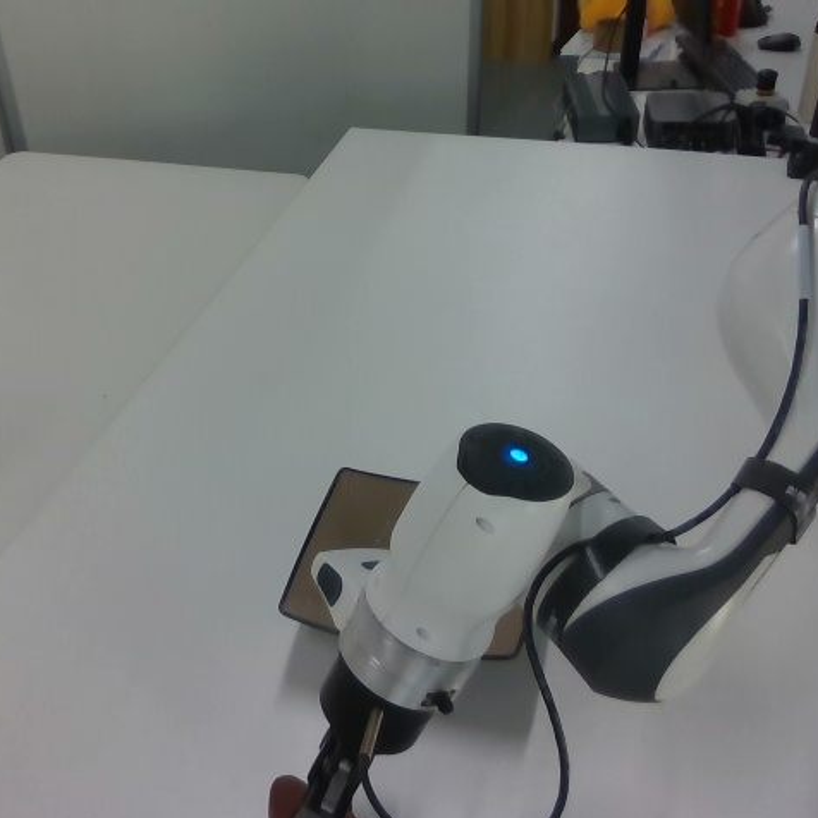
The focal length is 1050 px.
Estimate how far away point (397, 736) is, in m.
0.681
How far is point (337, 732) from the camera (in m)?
0.693
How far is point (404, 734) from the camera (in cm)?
68.4
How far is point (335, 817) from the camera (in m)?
0.683
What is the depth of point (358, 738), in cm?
68.5
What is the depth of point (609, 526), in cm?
64.5
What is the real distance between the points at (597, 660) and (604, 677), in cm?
1.2
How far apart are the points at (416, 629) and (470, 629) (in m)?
0.032
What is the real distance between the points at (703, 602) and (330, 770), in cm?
26.4
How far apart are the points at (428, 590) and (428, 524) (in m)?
0.039
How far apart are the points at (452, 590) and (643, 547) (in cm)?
12.5
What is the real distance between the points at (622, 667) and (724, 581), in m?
0.078
